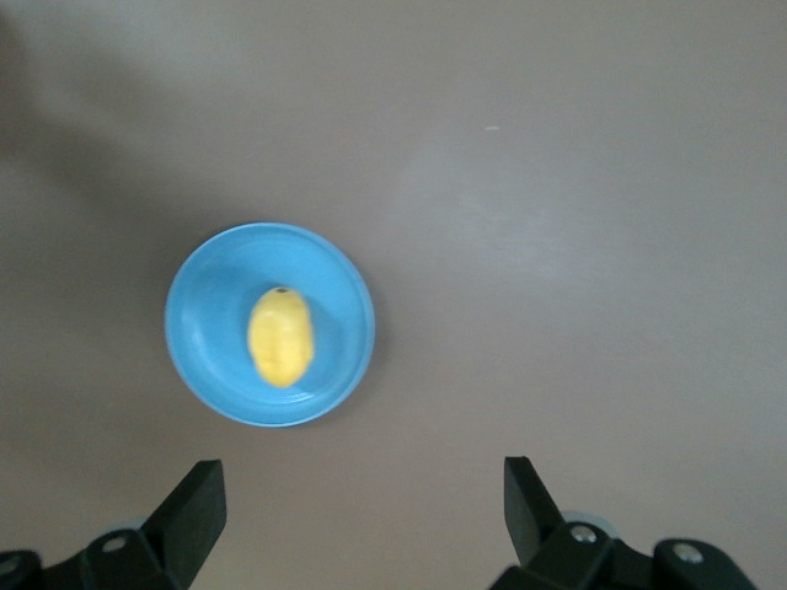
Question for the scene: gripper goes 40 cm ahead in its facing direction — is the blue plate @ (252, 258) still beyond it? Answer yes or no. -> no
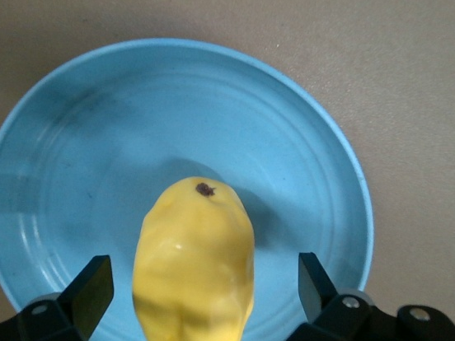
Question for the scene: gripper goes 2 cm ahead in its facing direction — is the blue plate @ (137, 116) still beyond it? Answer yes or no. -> no
